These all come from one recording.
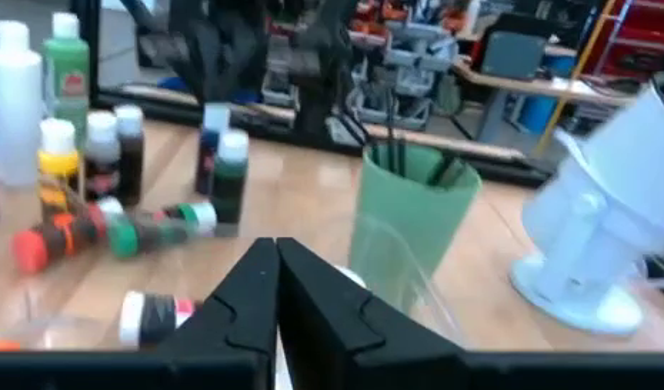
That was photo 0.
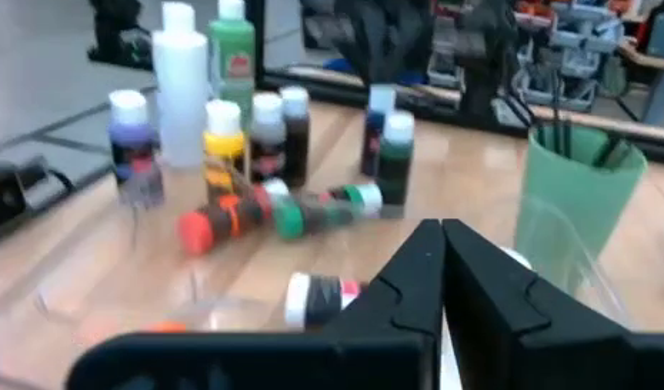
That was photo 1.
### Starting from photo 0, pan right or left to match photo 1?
Left.

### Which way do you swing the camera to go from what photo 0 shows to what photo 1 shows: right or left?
Left.

